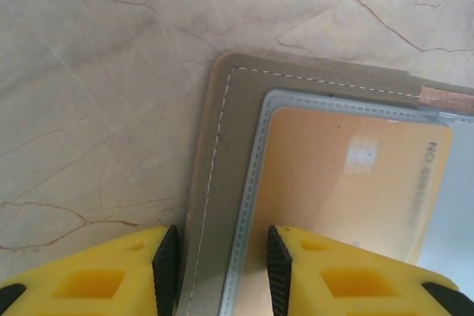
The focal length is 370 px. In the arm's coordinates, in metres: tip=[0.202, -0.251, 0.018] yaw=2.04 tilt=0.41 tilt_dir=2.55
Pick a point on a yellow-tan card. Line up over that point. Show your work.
Yellow-tan card: at (348, 190)
Going straight down, the gripper lands at: (221, 244)
Error right in the picture ≈ 0.035 m
Error up in the picture ≈ 0.009 m
Picture right, in the arm's axes = (cos(yaw), sin(yaw)) = (cos(2.04), sin(2.04)) = (-0.452, 0.892)
Picture up, in the arm's axes = (-sin(yaw), cos(yaw)) = (-0.892, -0.452)
Move = error right × picture right + error up × picture up = 0.035 × (-0.452, 0.892) + 0.009 × (-0.892, -0.452) = (-0.024, 0.027) m
Target = tip + move = (0.202, -0.251) + (-0.024, 0.027) = (0.178, -0.224) m
Distance to move = √((-0.024)² + 0.027²) = 0.036 m
Lined up before moving (within 0.02 m)? 0.036 ≥ 0.02, so no
